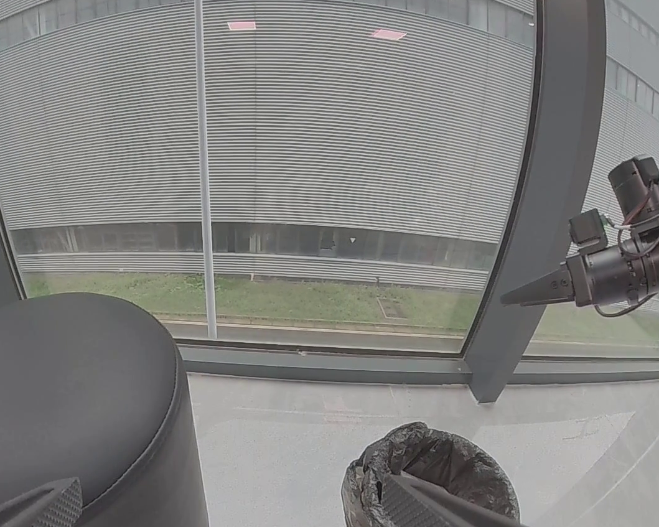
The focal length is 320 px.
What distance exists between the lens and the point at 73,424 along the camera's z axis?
15.0cm

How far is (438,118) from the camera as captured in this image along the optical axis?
2.410 feet

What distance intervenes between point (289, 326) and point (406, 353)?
360 millimetres

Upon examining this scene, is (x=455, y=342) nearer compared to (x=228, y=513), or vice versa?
(x=228, y=513)

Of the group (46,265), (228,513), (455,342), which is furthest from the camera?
(455,342)

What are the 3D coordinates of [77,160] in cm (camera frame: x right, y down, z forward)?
(-57.0, -27.5, 60.8)

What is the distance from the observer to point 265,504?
1.637 feet

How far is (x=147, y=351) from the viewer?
9.34 inches

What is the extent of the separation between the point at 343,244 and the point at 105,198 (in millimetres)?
593

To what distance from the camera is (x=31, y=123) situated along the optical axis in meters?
0.543

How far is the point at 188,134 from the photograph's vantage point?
65.2 centimetres

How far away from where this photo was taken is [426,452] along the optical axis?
449 millimetres

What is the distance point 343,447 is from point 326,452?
4.5cm

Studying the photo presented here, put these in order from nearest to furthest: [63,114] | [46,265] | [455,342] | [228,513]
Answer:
1. [228,513]
2. [63,114]
3. [46,265]
4. [455,342]

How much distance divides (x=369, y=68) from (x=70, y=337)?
73.3cm

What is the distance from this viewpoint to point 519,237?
2.662 ft

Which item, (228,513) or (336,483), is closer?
(228,513)

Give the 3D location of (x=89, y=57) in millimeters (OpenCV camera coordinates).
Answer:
(-481, -492, 536)

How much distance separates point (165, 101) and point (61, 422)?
0.681 metres

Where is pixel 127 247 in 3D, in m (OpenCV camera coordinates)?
(-0.500, -0.057, 0.712)

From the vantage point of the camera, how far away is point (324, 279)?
84.1 cm

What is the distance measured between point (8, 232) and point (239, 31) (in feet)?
2.591
